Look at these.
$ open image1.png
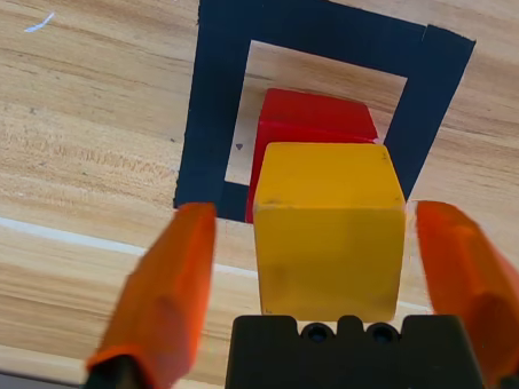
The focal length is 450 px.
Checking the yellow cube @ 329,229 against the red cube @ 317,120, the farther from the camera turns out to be the red cube.
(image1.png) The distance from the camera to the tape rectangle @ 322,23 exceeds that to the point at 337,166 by 3.9cm.
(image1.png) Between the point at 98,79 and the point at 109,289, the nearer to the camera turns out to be the point at 98,79.
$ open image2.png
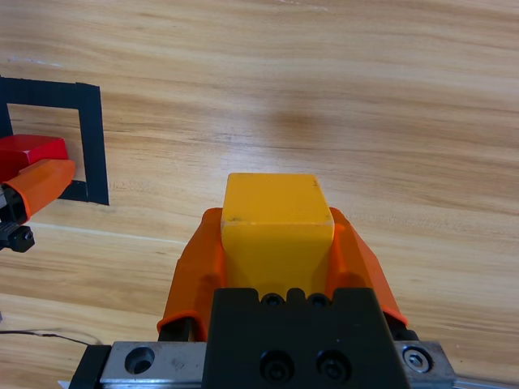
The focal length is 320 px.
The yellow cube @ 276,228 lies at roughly 11.2cm from the camera.
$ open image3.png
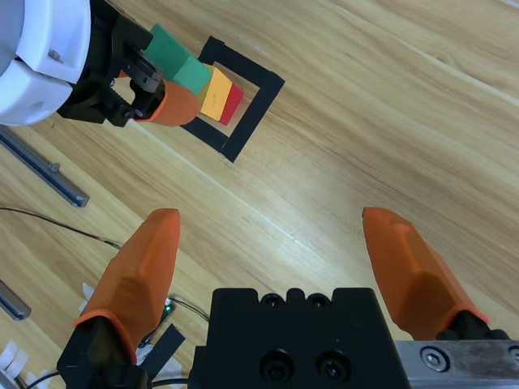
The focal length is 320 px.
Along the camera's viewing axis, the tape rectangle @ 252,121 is 34.2cm out.
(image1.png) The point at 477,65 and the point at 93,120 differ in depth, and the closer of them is the point at 477,65.
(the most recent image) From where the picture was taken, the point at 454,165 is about 29.2cm away.
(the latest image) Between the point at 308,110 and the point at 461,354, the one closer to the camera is the point at 461,354.
